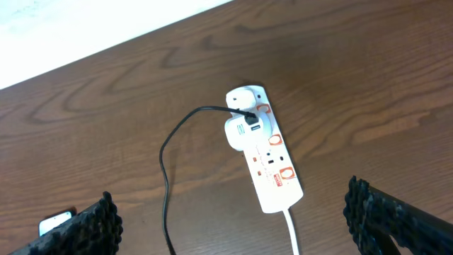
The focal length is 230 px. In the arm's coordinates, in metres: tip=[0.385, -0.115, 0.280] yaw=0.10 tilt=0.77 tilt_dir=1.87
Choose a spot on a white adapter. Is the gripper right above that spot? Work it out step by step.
White adapter: at (253, 134)
Spot straight below the gripper: (258, 205)
Error right in the image ~ -0.001 m
Error up in the image ~ 0.099 m
Image right, in the arm's axes = (cos(yaw), sin(yaw)) = (cos(0.10), sin(0.10)) = (0.995, 0.100)
Image up, in the arm's axes = (-sin(yaw), cos(yaw)) = (-0.100, 0.995)
Move = error right * image right + error up * image up = -0.001 * (0.995, 0.100) + 0.099 * (-0.100, 0.995) = (-0.011, 0.098) m
New position = tip + move = (0.385, -0.115) + (-0.011, 0.098) = (0.374, -0.017) m
Length of the move = sqrt((-0.011)**2 + 0.098**2) = 0.099 m
Lined up (within 0.02 m)? 0.099 >= 0.02, so no
